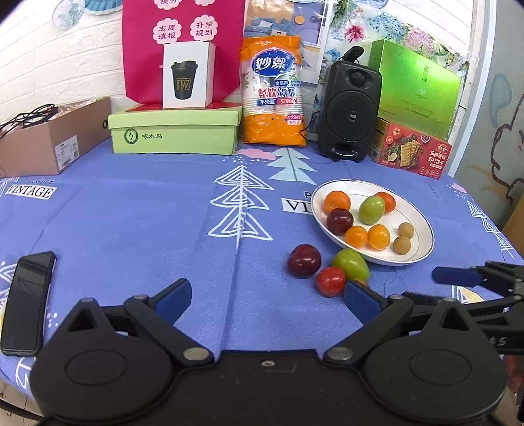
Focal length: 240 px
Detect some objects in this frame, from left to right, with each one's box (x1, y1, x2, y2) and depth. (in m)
1. light green box: [108, 104, 242, 155]; 0.420 m
2. white cup box: [162, 41, 215, 108]; 0.392 m
3. orange paper cup package: [241, 36, 306, 146]; 0.487 m
4. white plate: [311, 180, 434, 266]; 0.315 m
5. red tomato: [316, 267, 346, 297]; 0.237 m
6. black speaker: [318, 46, 382, 162]; 0.466 m
7. green fruit: [331, 248, 370, 281]; 0.250 m
8. green fruit: [359, 195, 385, 225]; 0.332 m
9. light green box: [368, 40, 461, 140]; 0.467 m
10. red tomato: [375, 191, 396, 214]; 0.362 m
11. red tomato: [392, 127, 402, 140]; 0.483 m
12. brown longan: [392, 236, 411, 255]; 0.298 m
13. brown longan: [398, 223, 414, 239]; 0.326 m

